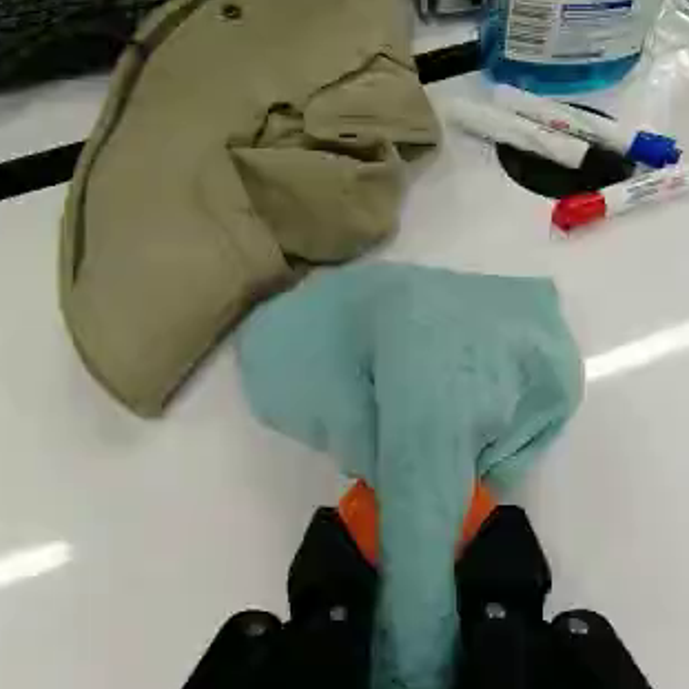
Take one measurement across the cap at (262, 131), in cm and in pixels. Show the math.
Real size ≈ 28.4 cm
Endpoints: (58, 288), (414, 16)
Size in the image = √((414 - 58)² + (288 - 16)²) = 448 px
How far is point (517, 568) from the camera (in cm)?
12.3
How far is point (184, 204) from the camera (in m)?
0.277
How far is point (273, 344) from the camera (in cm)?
17.2
